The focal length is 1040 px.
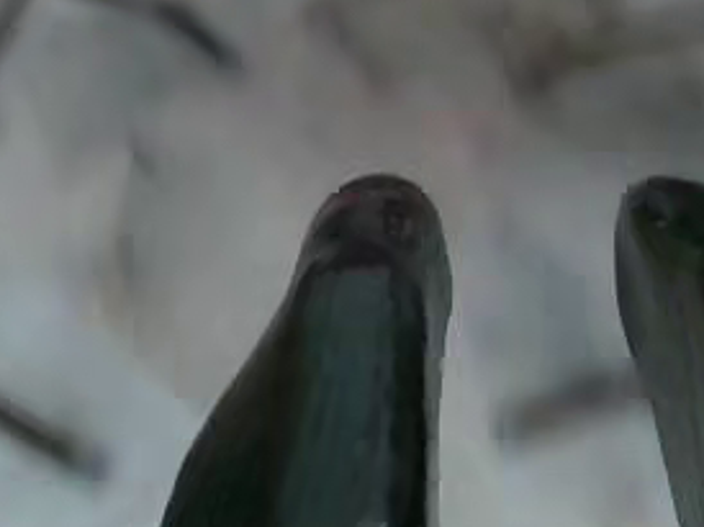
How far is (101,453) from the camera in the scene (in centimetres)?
90.3

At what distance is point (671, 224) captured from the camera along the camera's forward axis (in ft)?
0.28

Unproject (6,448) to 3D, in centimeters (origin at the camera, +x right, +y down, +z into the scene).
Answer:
(-28.8, 15.1, 90.7)

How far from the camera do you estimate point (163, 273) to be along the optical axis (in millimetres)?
1006

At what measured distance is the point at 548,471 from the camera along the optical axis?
35.12 inches

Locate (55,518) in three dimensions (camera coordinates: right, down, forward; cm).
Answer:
(-23.8, 20.2, 87.8)

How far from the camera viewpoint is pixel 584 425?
916mm

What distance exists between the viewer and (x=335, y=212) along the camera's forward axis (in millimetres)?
90

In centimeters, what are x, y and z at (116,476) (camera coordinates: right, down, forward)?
(-19.3, 17.3, 89.2)

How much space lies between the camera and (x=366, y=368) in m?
0.07

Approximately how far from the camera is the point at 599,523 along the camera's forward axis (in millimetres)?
869

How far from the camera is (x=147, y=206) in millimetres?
1060
